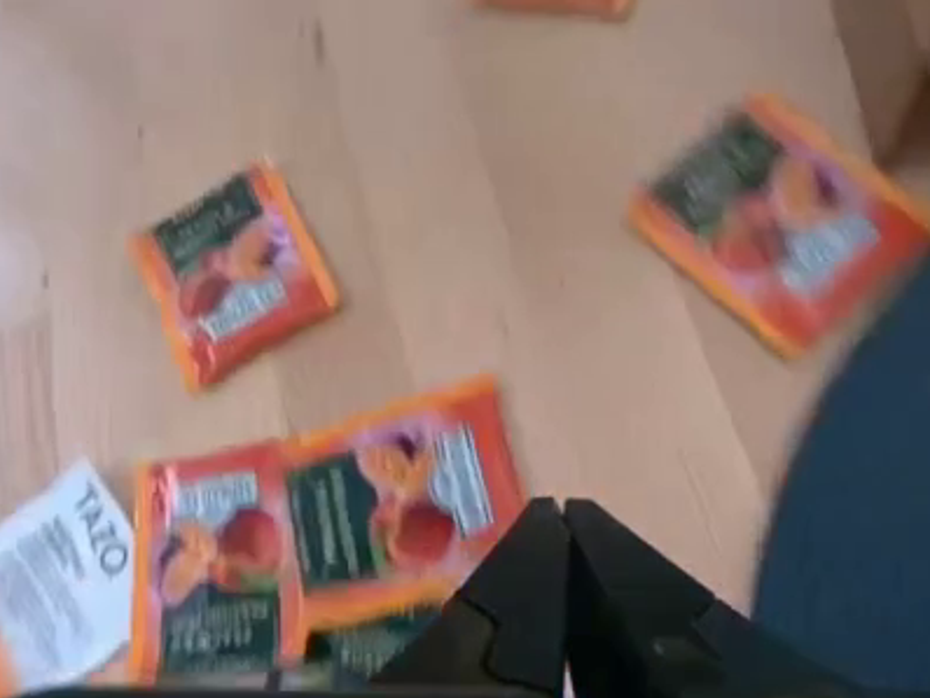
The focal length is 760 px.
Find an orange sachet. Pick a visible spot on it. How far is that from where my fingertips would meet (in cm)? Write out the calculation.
Where the fingertips would meet: pixel (569, 546), depth ≈ 10.9 cm
Orange sachet: pixel (230, 260), depth ≈ 28.7 cm
Ahead = object depth − fingertip depth = 28.7 − 10.9 = 17.8 cm
Right of the fingertips ≈ -11.1 cm
Down from the fingertips ≈ -7.8 cm
Total distance = √(ahead² + right² + down²) = √(17.8² + (-11.1)² + (-7.8)²) = 22.4 cm
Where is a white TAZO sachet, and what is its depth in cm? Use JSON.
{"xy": [22, 608], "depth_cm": 25.9}
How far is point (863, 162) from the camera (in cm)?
24.2
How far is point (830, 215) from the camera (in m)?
0.238
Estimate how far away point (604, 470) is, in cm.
23.3
